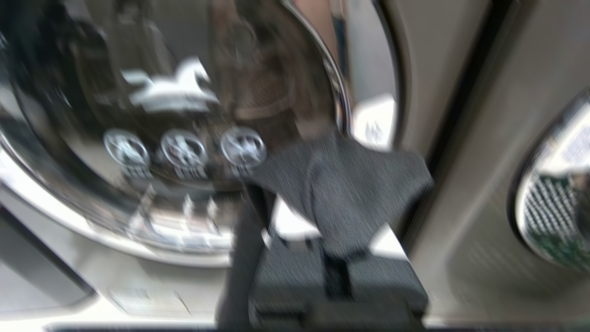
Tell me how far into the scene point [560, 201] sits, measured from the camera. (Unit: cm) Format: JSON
{"value_cm": 40.4}
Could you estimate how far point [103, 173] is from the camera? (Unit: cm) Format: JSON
{"value_cm": 40.6}
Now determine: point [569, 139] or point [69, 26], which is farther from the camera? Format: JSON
{"value": "point [569, 139]"}
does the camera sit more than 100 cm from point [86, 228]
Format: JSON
{"value": false}
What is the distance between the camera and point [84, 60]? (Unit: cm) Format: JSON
{"value_cm": 30.0}
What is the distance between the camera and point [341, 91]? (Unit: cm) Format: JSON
{"value_cm": 32.7}
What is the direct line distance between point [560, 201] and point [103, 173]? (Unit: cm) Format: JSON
{"value_cm": 62.4}
